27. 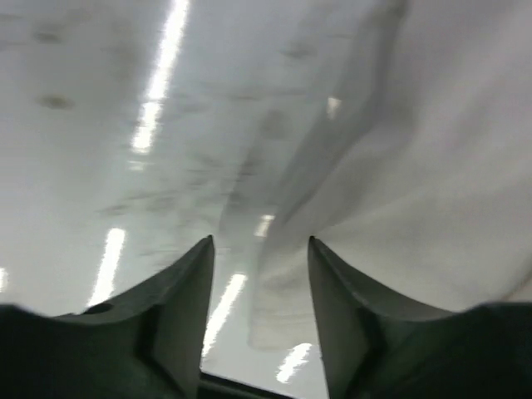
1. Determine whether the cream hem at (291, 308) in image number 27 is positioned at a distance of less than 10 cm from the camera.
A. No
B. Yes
A. No
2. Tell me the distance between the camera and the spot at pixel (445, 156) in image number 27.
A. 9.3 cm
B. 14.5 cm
B. 14.5 cm
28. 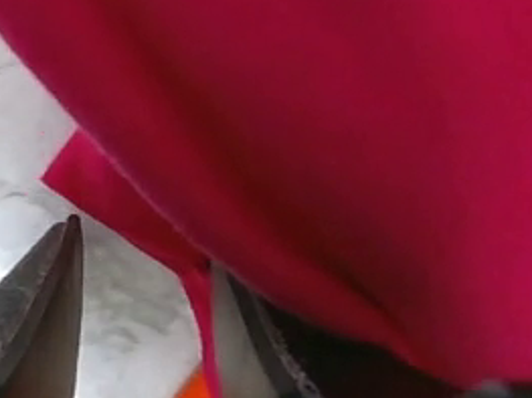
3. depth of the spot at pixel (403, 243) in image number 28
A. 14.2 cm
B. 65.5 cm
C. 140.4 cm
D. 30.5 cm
A. 14.2 cm
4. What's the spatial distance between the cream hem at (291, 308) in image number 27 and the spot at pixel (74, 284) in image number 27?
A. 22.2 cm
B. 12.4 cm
B. 12.4 cm
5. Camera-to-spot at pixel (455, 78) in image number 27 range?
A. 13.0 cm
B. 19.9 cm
A. 13.0 cm
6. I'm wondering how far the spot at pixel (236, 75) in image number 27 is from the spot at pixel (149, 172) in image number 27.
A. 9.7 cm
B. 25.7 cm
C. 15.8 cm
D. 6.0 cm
D. 6.0 cm
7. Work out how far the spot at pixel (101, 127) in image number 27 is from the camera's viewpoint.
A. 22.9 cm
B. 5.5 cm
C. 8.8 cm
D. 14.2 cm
D. 14.2 cm
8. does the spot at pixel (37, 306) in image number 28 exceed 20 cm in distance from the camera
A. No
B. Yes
A. No
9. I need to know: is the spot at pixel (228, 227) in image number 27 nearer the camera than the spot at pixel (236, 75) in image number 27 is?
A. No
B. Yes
A. No
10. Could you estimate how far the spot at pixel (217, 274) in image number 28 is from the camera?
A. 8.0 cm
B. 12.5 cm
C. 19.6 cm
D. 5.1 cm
B. 12.5 cm
